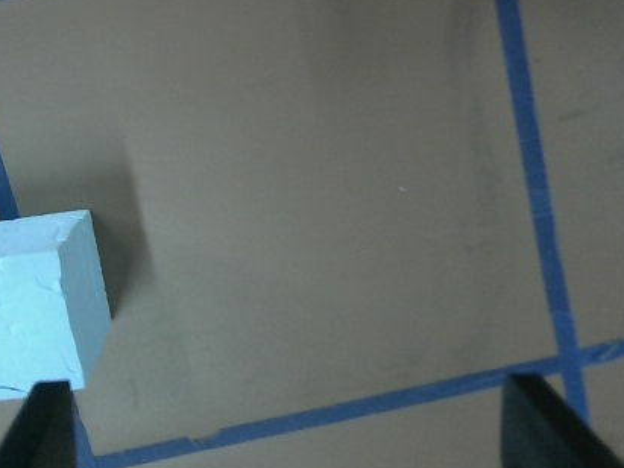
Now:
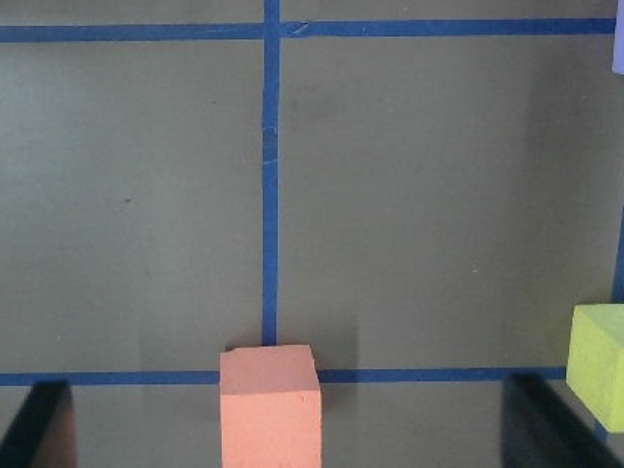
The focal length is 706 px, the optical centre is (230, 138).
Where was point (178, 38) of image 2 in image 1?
[454, 395]
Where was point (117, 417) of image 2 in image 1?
out of view
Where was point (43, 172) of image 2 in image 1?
out of view
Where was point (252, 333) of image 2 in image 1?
out of view
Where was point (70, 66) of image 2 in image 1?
[326, 453]
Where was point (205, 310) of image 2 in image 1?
out of view
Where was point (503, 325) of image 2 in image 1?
out of view
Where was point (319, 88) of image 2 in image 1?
out of view
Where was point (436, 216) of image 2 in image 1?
out of view
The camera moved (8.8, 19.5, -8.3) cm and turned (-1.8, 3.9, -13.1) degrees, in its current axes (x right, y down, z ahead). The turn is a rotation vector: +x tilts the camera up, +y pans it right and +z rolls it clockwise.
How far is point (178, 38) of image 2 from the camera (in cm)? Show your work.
Match in image 1: (454, 395)
Lens distortion: small
Without the rotation = (454, 395) rotated by (1.8, -3.9, 13.1) degrees = (341, 404)
Parallax in y = 404 − 38 = 366 px
Pixels from centre = 404 − 138 = 266 px
Depth = (focal length × move down − pixels from centre × move ahead) / parallax = (706 × 19.5 − 266 × (-8.3)) / 366 = (13767 − (-2207.8)) / 366 = 15974.8 / 366 = 43.6 cm
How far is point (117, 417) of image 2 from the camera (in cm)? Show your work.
Match in image 1: out of view, so can't triangulate
Depth by eye ≈ 49.6 cm
